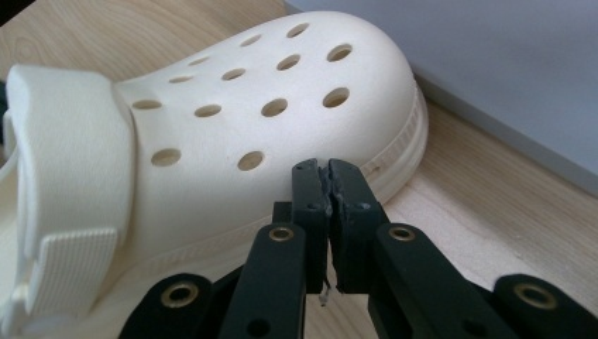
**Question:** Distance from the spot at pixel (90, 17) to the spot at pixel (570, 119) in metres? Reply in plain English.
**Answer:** The spot at pixel (90, 17) lies at a distance from the spot at pixel (570, 119) of about 0.380 m.

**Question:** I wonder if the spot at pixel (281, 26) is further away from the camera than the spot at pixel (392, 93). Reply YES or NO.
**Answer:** YES

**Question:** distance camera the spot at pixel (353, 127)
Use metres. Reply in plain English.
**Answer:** In camera coordinates, the spot at pixel (353, 127) has a depth of 0.110 m.

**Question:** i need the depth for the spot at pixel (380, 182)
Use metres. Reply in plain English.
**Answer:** Measured from the camera, the spot at pixel (380, 182) is 0.126 m away.

